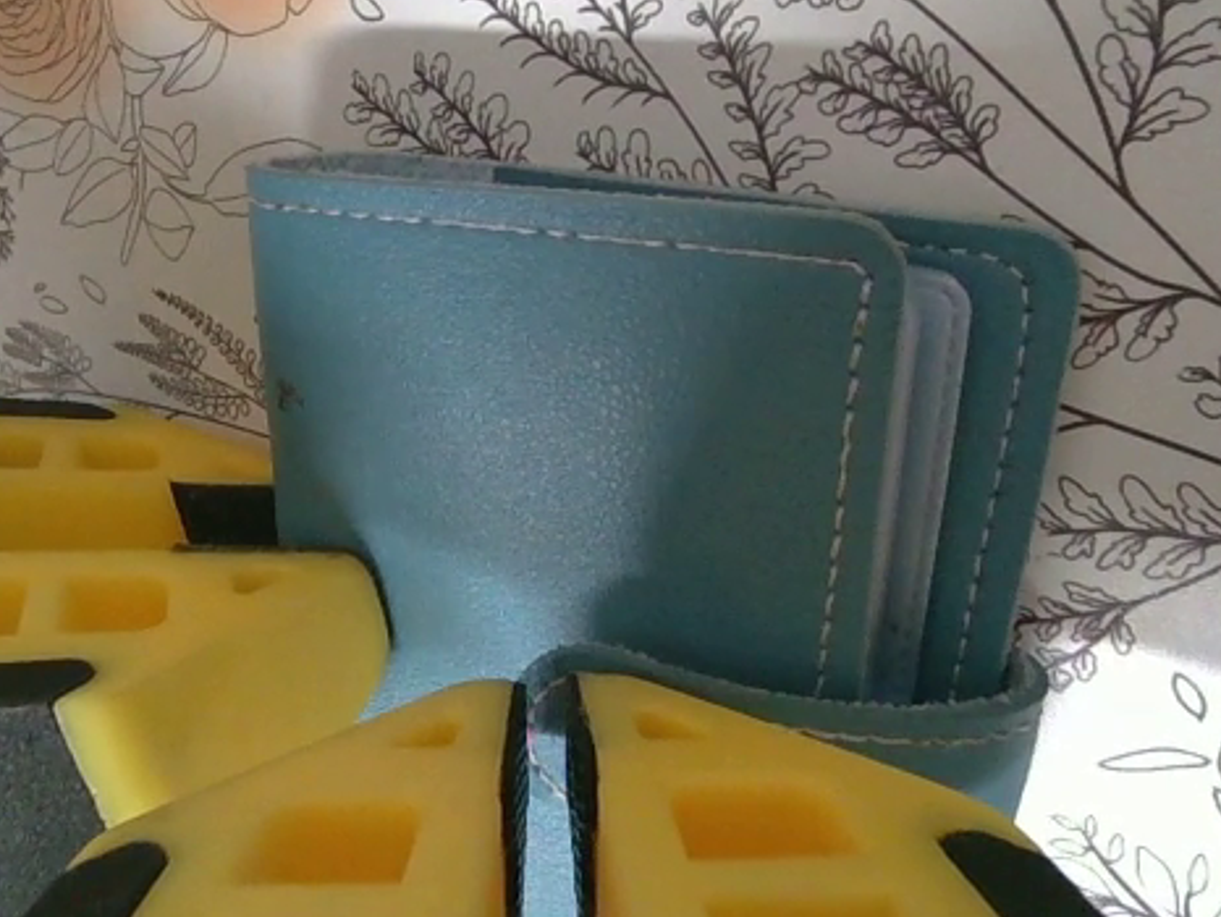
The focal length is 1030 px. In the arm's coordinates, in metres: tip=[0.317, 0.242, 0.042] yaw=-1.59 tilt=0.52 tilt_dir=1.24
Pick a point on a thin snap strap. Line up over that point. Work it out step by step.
Thin snap strap: at (894, 721)
Spot straight below the gripper: (602, 657)
Gap right in the image ≈ 0.029 m
Gap up in the image ≈ 0.003 m
Image right, in the arm's axes = (cos(yaw), sin(yaw)) = (cos(-1.59), sin(-1.59)) = (-0.019, -1.000)
Image up, in the arm's axes = (-sin(yaw), cos(yaw)) = (1.000, -0.019)
Move = gap right × image right + gap up × image up = 0.029 × (-0.019, -1.000) + 0.003 × (1.000, -0.019) = (0.002, -0.029) m
Target = tip + move = (0.317, 0.242) + (0.002, -0.029) = (0.319, 0.213) m
Length of the move = √(0.002² + (-0.029)²) = 0.029 m
Lined up to begin with (within 0.02 m)? 0.029 ≥ 0.02, so no
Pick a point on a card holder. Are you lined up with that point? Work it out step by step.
Card holder: at (554, 415)
Spot straight below the gripper: (602, 657)
Gap right in the image ≈ -0.004 m
Gap up in the image ≈ 0.026 m
Image right, in the arm's axes = (cos(yaw), sin(yaw)) = (cos(-1.59), sin(-1.59)) = (-0.019, -1.000)
Image up, in the arm's axes = (-sin(yaw), cos(yaw)) = (1.000, -0.019)
Move = gap right × image right + gap up × image up = -0.004 × (-0.019, -1.000) + 0.026 × (1.000, -0.019) = (0.026, 0.004) m
Target = tip + move = (0.317, 0.242) + (0.026, 0.004) = (0.343, 0.246) m
Length of the move = √(0.026² + 0.004²) = 0.026 m
Lined up (within 0.02 m)? 0.026 ≥ 0.02, so no
